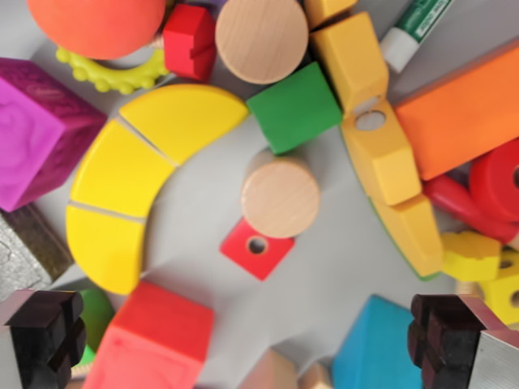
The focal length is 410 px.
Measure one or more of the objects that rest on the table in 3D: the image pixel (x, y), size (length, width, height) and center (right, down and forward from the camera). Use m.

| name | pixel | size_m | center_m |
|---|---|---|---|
| yellow curved block | [349, 50] | [0.042, 0.024, 0.048] | [0.045, -0.066, 0.211] |
| yellow curved block | [382, 158] | [0.048, 0.027, 0.045] | [0.063, -0.023, 0.224] |
| yellow curved block | [411, 224] | [0.044, 0.023, 0.045] | [0.085, 0.019, 0.235] |
| yellow curved block | [180, 121] | [0.052, 0.039, 0.034] | [-0.037, -0.045, 0.225] |
| yellow curved block | [120, 173] | [0.048, 0.040, 0.034] | [-0.073, -0.013, 0.235] |
| yellow curved block | [109, 249] | [0.051, 0.040, 0.031] | [-0.089, 0.031, 0.249] |

